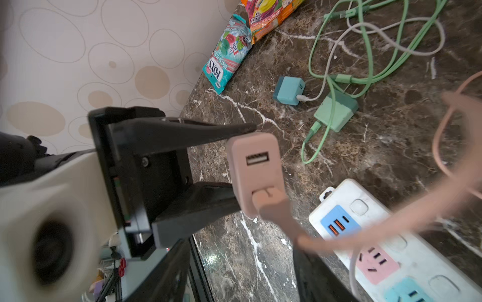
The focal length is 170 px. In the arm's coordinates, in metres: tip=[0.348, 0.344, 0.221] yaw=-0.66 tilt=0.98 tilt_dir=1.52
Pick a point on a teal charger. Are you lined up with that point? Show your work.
Teal charger: at (288, 90)
Spot straight below the gripper: (325, 219)
Gap right in the picture ≈ -0.033 m
Gap up in the picture ≈ 0.199 m
Picture right, in the arm's axes = (cos(yaw), sin(yaw)) = (cos(-0.66), sin(-0.66)) = (0.790, -0.613)
Picture up, in the arm's axes = (-sin(yaw), cos(yaw)) = (0.613, 0.790)
Move = gap right × picture right + gap up × picture up = -0.033 × (0.790, -0.613) + 0.199 × (0.613, 0.790) = (0.096, 0.177) m
New position = tip + move = (0.348, 0.344) + (0.096, 0.177) = (0.444, 0.521) m
Length of the move = √(0.096² + 0.177²) = 0.201 m
Lined up (within 0.02 m)? 0.201 ≥ 0.02, so no
